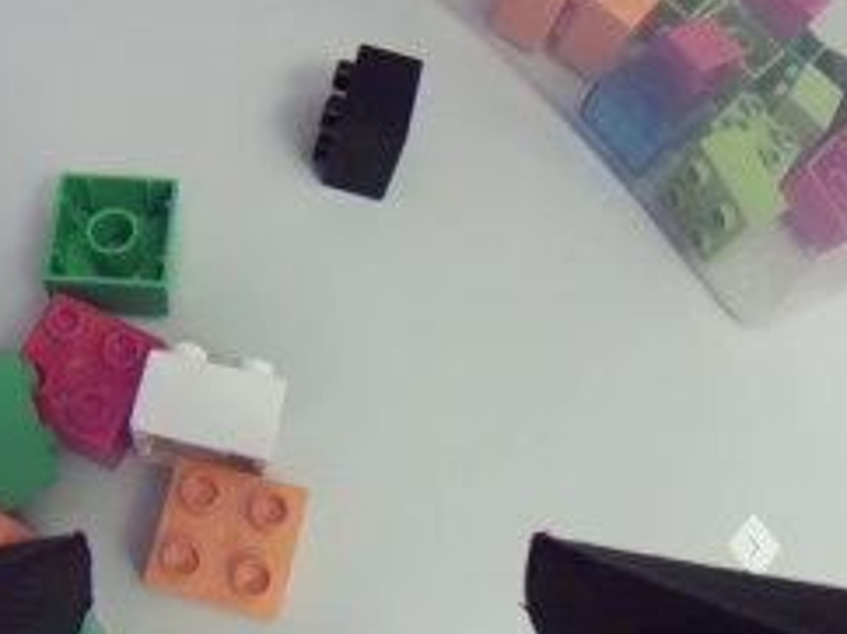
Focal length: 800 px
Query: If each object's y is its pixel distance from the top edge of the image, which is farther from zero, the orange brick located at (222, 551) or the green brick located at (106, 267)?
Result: The orange brick
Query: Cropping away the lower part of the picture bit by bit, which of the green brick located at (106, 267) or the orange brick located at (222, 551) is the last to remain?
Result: The green brick
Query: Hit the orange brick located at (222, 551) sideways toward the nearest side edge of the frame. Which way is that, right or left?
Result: Left
